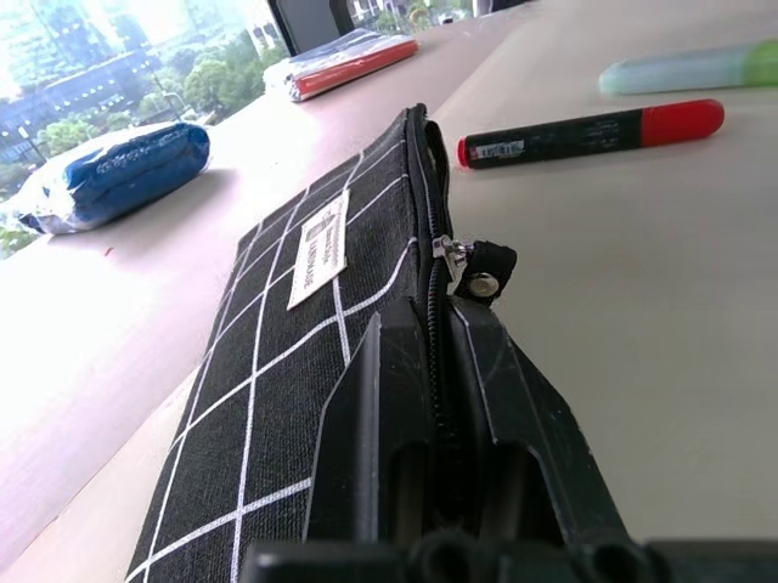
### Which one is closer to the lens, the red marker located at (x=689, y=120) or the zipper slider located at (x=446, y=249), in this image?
the zipper slider

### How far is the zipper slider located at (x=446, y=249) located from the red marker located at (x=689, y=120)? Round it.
6 inches

